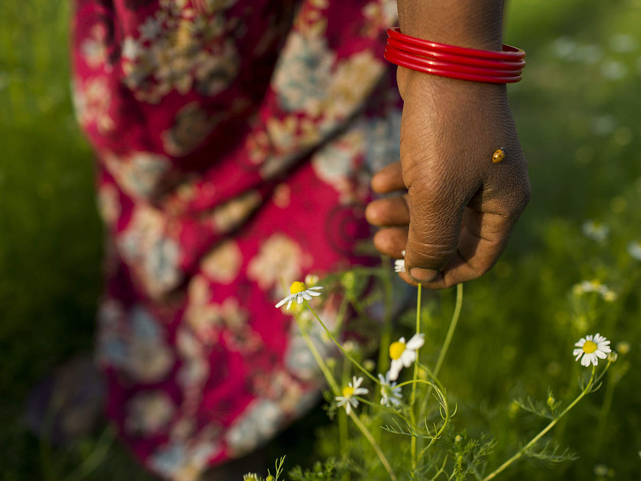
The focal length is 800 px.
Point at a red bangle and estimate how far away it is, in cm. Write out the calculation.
Position in the image: (455, 59)
Endpoints: (386, 49), (521, 70)
Apparent span = √((521 − 386)² + (70 − 49)²) = 137 px
Real span ≈ 6.5 cm
Depth = focal length × real span ÷ apparent span = 800 × 6.5 ÷ 137 = 38.0 cm
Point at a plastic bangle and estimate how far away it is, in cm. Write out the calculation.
Position in the image: (458, 50)
Endpoints: (387, 33), (524, 56)
Apparent span = √((524 − 387)² + (56 − 33)²) = 139 px
Real span ≈ 6.6 cm
Depth = focal length × real span ÷ apparent span = 800 × 6.6 ÷ 139 = 38.0 cm
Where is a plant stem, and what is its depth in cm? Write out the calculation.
Position in the image: (415, 378)
Endpoints: (412, 469), (418, 284)
Apparent span = √((418 − 412)² + (469 − 284)²) = 185 px
Real span ≈ 9.6 cm
Depth = focal length × real span ÷ apparent span = 800 × 9.6 ÷ 185 = 41.5 cm
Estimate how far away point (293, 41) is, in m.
0.57
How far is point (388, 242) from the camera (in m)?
0.45
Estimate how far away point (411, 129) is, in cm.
38.6
